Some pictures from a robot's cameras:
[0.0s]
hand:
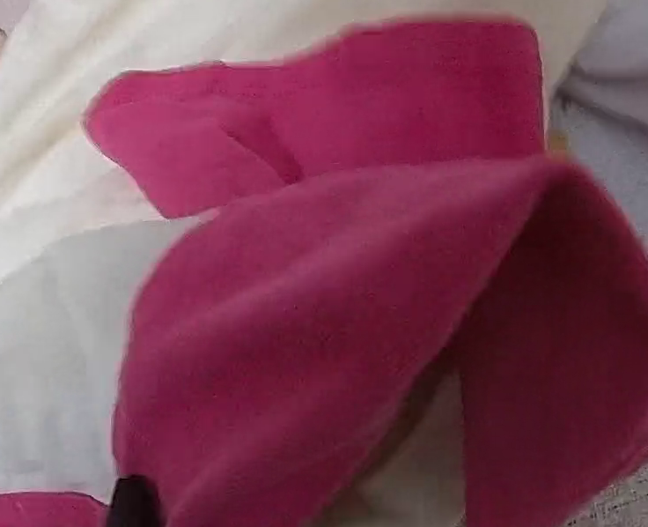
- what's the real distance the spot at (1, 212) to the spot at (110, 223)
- I'd say 8.3 cm.
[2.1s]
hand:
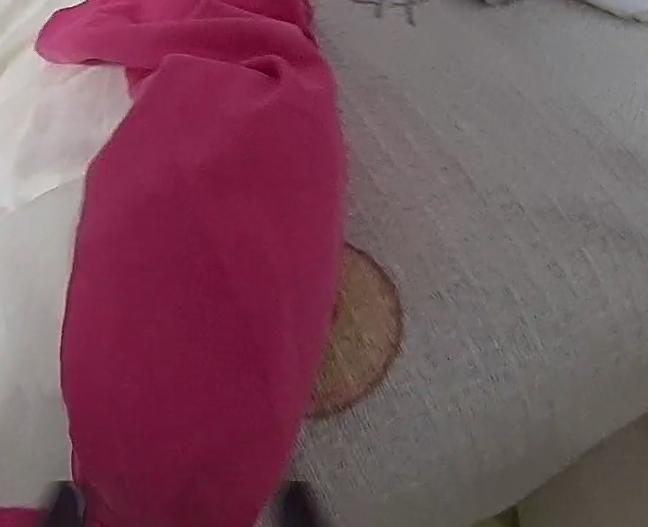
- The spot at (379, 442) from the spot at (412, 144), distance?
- 10.3 cm or so.
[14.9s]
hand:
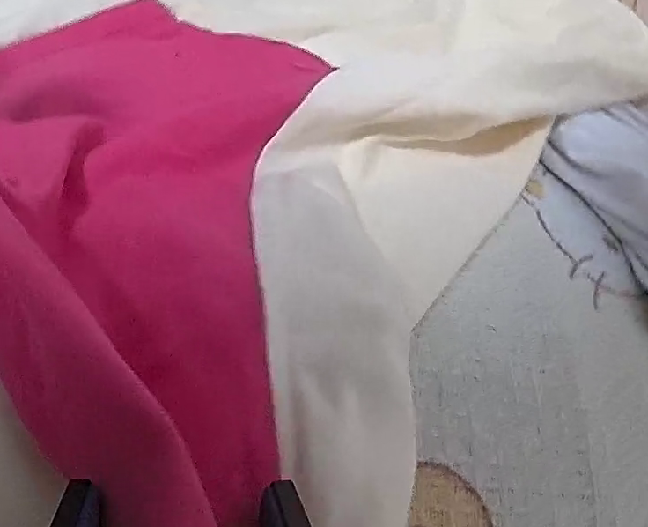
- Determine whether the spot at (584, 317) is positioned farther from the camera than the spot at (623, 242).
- No.
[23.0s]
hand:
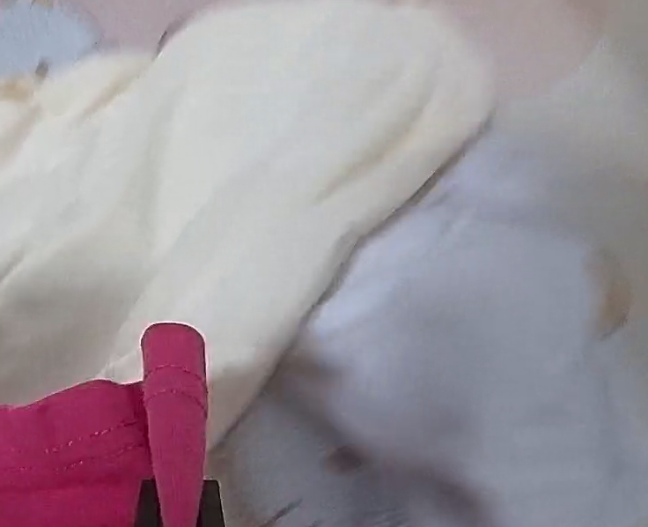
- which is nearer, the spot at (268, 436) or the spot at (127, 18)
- Going with the spot at (268, 436).
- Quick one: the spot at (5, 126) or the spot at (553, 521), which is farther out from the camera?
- That would be the spot at (5, 126).
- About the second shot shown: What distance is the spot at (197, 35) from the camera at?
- About 19.0 cm from the camera.
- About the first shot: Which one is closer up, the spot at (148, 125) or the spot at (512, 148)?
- It's the spot at (512, 148).
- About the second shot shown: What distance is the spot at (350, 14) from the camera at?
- Maybe 23.7 cm.
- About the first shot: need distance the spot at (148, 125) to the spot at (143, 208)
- Approximately 3.6 cm.
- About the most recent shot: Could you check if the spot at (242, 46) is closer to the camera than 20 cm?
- No.
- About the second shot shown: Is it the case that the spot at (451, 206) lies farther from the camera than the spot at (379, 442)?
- Yes.
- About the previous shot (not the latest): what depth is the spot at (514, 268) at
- Estimated at 23.6 cm.
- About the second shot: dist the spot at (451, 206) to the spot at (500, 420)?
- Estimated: 6.9 cm.
